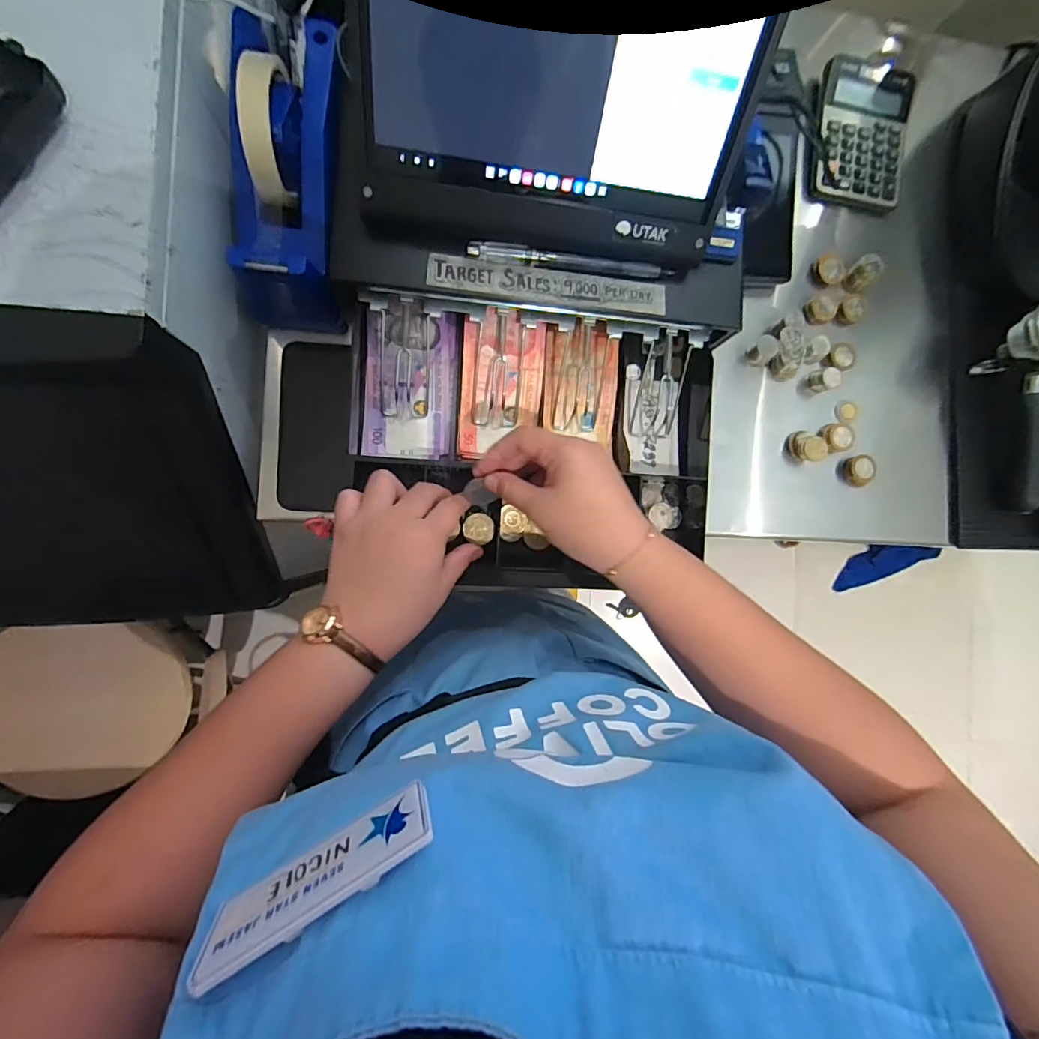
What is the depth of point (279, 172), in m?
0.33
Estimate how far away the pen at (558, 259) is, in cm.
38.0
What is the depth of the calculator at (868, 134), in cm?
53.6
